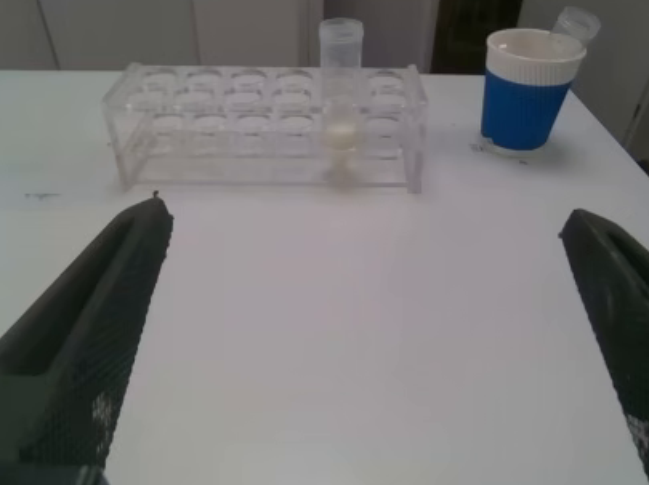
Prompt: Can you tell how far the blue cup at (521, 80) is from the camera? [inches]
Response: Depth: 16.2 in.

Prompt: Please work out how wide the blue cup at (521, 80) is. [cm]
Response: It's about 6.2 cm across.

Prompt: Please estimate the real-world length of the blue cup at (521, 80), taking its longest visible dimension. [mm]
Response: Roughly 103 mm.

